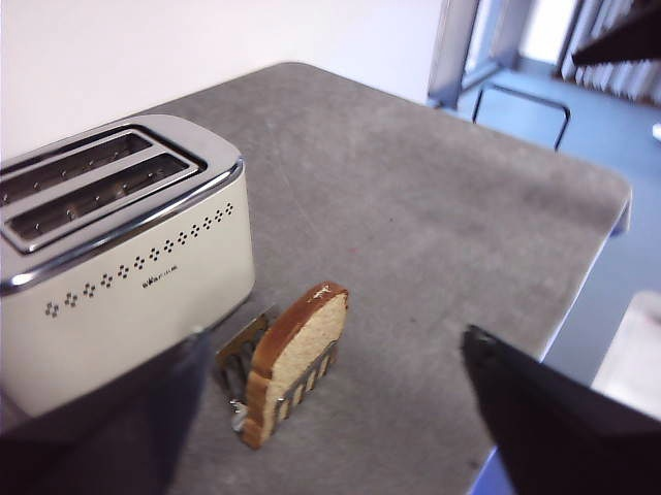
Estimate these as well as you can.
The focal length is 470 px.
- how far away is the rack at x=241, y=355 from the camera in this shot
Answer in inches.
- 18.7 inches
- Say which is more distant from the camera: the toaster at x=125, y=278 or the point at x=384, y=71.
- The point at x=384, y=71
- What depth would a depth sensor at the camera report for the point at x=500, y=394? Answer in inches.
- 4.3 inches
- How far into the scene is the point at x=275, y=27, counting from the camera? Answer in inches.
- 39.4 inches
